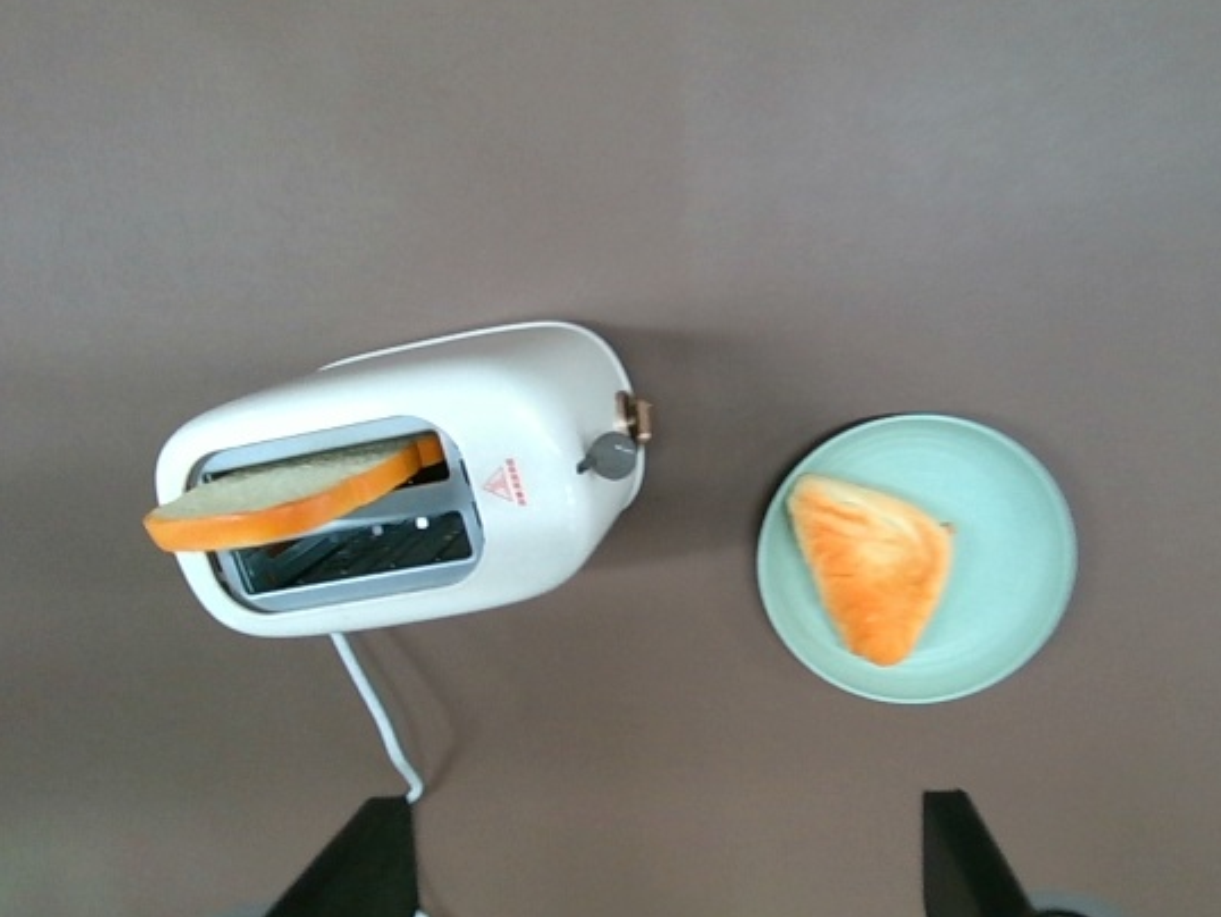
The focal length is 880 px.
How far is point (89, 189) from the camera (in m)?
0.565
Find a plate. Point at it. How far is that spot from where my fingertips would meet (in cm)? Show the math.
Where the fingertips would meet: at (676, 786), depth ≈ 15.5 cm
Plate: at (961, 470), depth ≈ 56.2 cm
Ahead = object depth − fingertip depth = 56.2 − 15.5 = 40.7 cm
Right of the fingertips ≈ 15.7 cm
Down from the fingertips ≈ -6.3 cm
Total distance = √(ahead² + right² + down²) = √(40.7² + 15.7² + (-6.3)²) = 44.1 cm
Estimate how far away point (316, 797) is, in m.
0.685
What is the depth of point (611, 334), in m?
0.563
